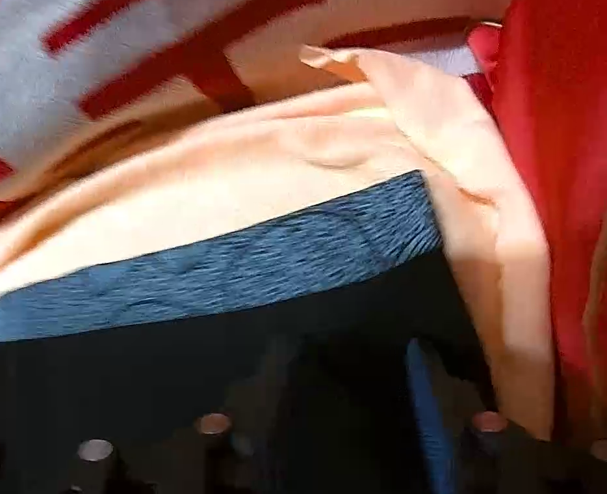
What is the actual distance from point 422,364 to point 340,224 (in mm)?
67

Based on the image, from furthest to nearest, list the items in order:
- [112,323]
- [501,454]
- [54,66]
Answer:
[112,323], [54,66], [501,454]

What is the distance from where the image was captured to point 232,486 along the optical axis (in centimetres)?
6.7

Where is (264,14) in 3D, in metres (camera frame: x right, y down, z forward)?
(-0.017, -0.091, 0.138)

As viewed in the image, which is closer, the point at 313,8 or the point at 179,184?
the point at 313,8

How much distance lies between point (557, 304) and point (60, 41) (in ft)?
0.696

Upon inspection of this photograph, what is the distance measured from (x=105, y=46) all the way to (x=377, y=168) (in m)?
0.128

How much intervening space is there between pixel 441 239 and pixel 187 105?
126 millimetres

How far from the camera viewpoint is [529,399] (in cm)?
11.5

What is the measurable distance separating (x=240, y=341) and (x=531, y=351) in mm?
113

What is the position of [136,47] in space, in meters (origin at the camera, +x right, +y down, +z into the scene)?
(-0.068, -0.078, 0.135)

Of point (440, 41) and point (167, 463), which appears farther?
point (440, 41)

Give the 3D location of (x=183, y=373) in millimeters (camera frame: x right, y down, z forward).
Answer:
(-55, 56, 168)

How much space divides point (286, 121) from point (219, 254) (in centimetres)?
6.9

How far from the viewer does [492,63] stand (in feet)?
0.513

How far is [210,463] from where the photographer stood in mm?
70

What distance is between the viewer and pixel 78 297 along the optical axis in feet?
0.646

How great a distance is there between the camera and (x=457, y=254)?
5.53 inches

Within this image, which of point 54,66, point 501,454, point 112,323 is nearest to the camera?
point 501,454

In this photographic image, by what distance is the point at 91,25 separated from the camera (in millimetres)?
122

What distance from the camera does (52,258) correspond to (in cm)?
22.3

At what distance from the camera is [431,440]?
7.7cm
